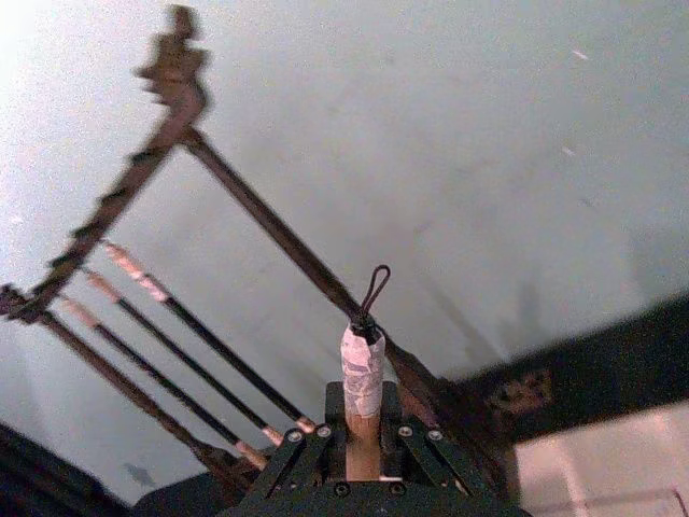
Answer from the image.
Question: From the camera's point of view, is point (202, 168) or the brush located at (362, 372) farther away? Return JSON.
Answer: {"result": "point (202, 168)"}

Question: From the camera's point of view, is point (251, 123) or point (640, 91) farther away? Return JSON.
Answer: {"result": "point (251, 123)"}

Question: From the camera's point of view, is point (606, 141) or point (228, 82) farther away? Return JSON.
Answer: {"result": "point (228, 82)"}

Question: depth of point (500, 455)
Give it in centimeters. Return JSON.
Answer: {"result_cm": 31.3}

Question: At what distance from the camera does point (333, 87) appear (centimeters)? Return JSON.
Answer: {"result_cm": 31.7}

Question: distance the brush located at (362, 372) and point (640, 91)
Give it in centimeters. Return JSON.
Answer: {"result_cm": 27.1}

